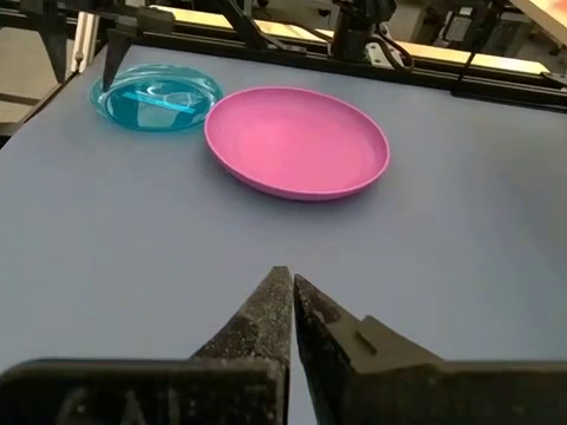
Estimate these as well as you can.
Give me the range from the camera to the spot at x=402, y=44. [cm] about 70.0 centimetres
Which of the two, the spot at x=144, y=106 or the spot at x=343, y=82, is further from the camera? the spot at x=343, y=82
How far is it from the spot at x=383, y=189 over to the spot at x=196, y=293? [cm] about 22.1 centimetres
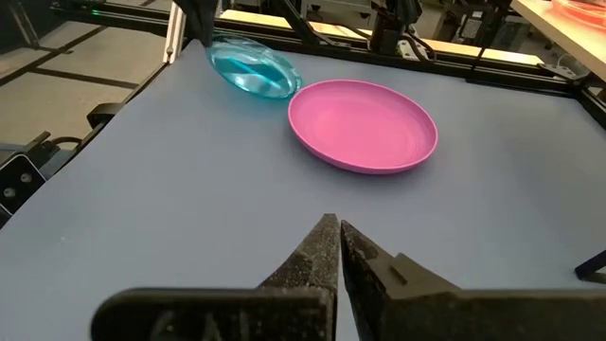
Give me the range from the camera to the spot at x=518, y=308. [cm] about 3.6 centimetres
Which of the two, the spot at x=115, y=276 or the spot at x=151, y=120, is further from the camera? the spot at x=151, y=120
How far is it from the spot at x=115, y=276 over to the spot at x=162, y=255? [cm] about 3.6 centimetres
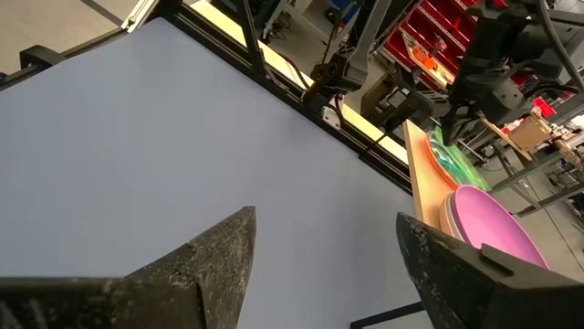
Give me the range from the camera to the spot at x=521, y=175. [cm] about 304.2 centimetres
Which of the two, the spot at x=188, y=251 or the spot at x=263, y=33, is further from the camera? the spot at x=263, y=33
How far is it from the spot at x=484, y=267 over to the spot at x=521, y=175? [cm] about 377.6 centimetres
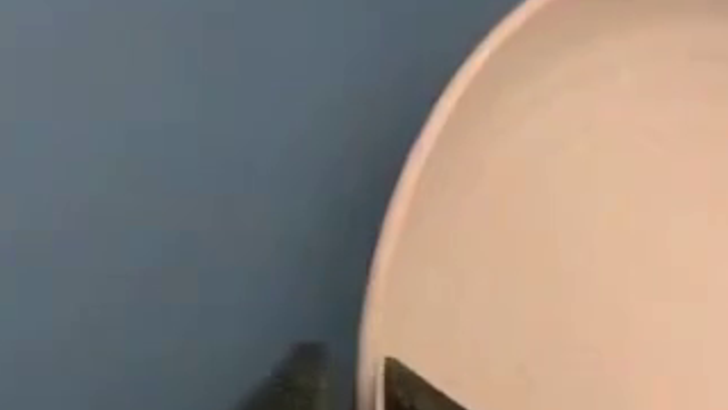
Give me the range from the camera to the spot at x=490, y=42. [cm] about 12.5 centimetres
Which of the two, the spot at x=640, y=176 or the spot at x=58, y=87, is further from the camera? the spot at x=640, y=176
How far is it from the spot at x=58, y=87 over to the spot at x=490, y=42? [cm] about 7.4 centimetres
